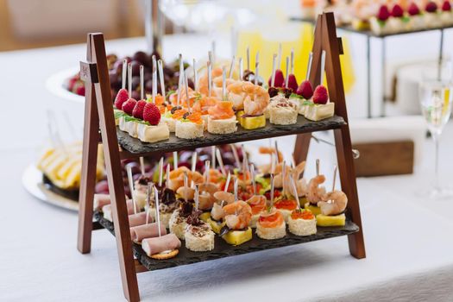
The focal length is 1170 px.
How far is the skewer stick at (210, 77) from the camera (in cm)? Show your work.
Opposite edges: (209, 62), (210, 96)
True size ≈ 4.2 cm
Size in pixels = √((210 − 209)² + (96 − 62)²) = 34 px
Depth = focal length × true size / size in pixels = 1170 × 4.2 / 34 = 144.5 cm
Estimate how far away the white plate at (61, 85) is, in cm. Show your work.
Opposite edges: (45, 80), (83, 102)
True size ≈ 6.4 cm
Size in pixels = √((83 − 45)² + (102 − 80)²) = 44 px
Depth = focal length × true size / size in pixels = 1170 × 6.4 / 44 = 170.2 cm
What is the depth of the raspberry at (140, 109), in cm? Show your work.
Opposite edges: (142, 99), (138, 119)
True size ≈ 2.3 cm
Size in pixels = √((142 − 138)² + (119 − 99)²) = 20 px
Depth = focal length × true size / size in pixels = 1170 × 2.3 / 20 = 134.6 cm
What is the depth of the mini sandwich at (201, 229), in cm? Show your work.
Opposite edges: (197, 212), (197, 251)
True size ≈ 4.7 cm
Size in pixels = 251 − 212 = 39 px
Depth = focal length × true size / size in pixels = 1170 × 4.7 / 39 = 141.0 cm
